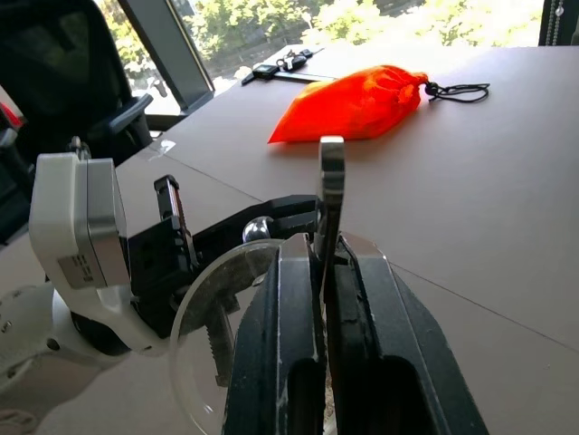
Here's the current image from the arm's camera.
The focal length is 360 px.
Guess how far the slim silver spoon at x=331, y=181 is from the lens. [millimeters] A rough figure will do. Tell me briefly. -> Roughly 65 mm from the viewpoint.
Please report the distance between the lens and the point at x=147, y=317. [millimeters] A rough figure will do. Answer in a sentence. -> I'd say 169 mm.
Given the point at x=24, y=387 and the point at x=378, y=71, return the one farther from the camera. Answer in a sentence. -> That would be the point at x=378, y=71.
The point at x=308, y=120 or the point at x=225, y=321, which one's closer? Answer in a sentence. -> The point at x=225, y=321 is closer.
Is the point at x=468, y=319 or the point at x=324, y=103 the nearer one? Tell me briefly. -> Going with the point at x=468, y=319.
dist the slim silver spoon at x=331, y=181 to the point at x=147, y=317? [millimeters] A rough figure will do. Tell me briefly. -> ~139 mm
